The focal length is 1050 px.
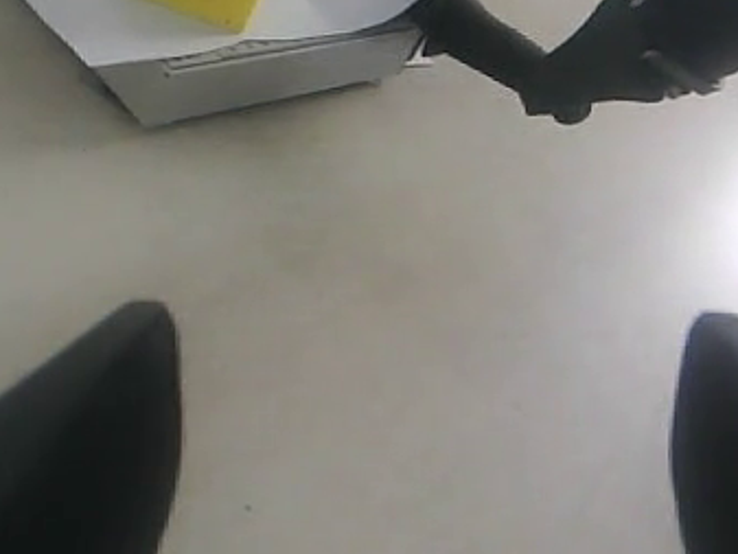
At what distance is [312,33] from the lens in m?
0.515

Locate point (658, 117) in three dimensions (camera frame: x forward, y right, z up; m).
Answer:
(0.706, 0.198, 0.108)

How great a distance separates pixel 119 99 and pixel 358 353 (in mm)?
160

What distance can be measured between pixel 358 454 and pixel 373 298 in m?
0.081

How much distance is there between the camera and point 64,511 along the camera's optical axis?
90 millimetres

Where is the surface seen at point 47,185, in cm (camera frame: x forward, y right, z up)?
(42.4, -12.6, 3.7)

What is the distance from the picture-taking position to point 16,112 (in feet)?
1.460

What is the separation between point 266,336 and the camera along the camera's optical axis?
419mm

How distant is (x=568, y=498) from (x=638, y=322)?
13.2 cm

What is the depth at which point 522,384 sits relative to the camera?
46.1cm

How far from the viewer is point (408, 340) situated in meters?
0.451

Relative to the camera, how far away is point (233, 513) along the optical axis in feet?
1.185

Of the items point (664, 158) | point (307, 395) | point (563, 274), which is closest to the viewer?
point (307, 395)

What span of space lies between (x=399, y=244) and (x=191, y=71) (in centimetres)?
12.3

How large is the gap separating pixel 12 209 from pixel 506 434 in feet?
0.697

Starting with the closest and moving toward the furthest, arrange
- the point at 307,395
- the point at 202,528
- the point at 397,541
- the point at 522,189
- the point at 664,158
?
the point at 202,528 < the point at 397,541 < the point at 307,395 < the point at 522,189 < the point at 664,158

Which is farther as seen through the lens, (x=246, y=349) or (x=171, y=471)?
(x=246, y=349)

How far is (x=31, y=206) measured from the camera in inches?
16.29

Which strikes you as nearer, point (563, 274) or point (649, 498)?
point (649, 498)

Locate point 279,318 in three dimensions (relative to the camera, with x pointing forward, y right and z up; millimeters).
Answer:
(427, -35, -16)

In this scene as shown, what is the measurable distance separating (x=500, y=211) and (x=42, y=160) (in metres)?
0.229

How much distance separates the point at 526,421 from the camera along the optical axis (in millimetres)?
447

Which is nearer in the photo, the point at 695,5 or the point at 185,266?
the point at 185,266
